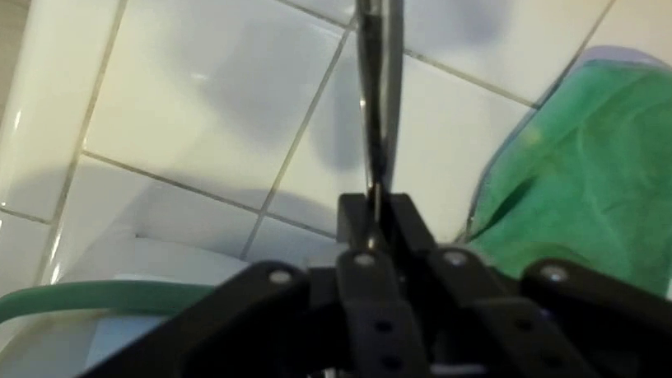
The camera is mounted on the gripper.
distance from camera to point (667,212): 0.35m.
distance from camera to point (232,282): 0.12m.
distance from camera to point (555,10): 0.30m.
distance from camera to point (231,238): 0.34m.
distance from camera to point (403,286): 0.15m.
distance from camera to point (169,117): 0.30m.
